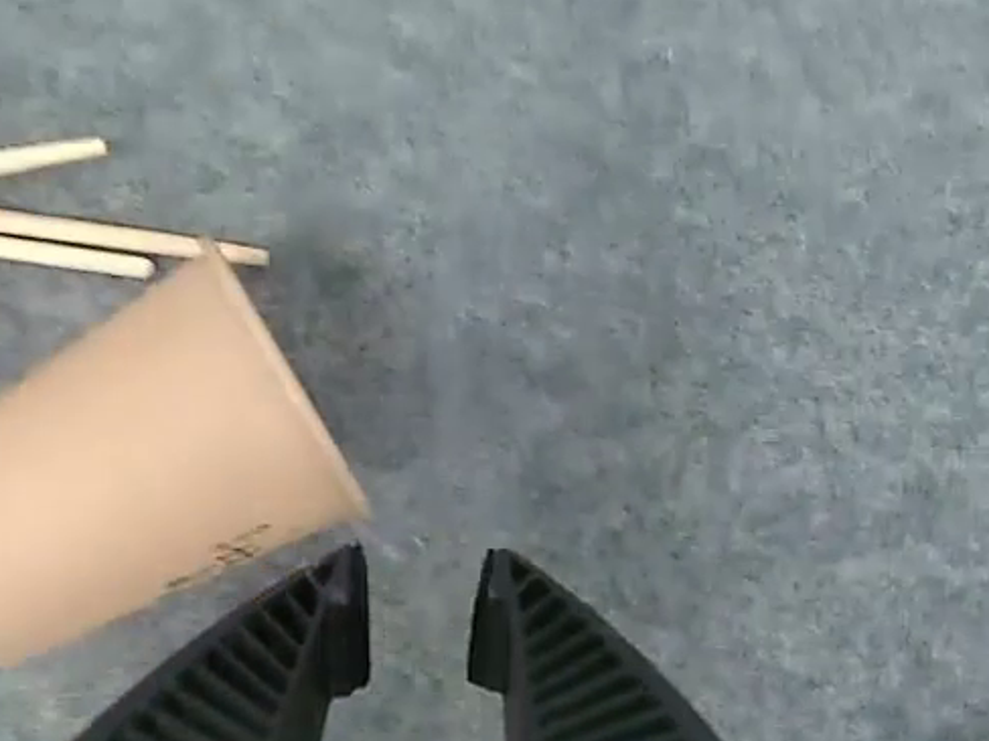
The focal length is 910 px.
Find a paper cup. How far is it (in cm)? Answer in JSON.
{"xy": [165, 454], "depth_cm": 18.3}
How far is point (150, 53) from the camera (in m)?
0.260
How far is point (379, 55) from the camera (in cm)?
27.3
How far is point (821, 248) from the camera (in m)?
0.296
